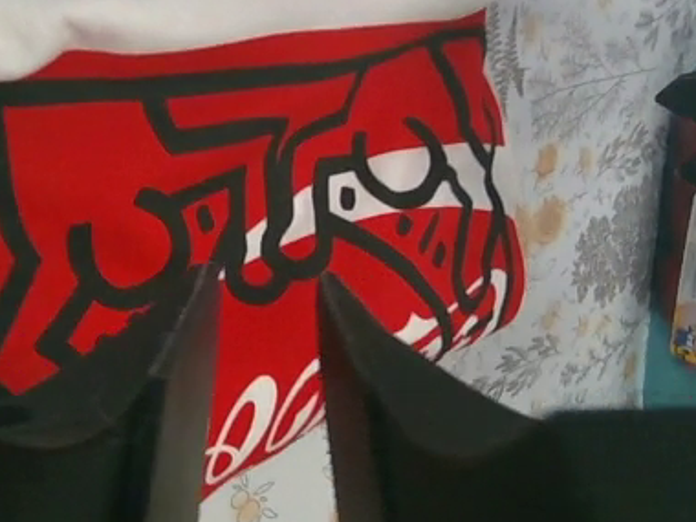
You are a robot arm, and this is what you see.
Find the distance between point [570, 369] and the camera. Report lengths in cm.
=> 51.6 cm
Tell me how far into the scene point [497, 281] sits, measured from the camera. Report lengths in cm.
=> 32.6 cm
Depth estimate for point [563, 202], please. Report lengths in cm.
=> 46.2 cm
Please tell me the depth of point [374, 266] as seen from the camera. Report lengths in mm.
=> 275 mm
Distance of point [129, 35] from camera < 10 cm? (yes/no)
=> no
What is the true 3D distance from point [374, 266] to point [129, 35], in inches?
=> 4.9 in
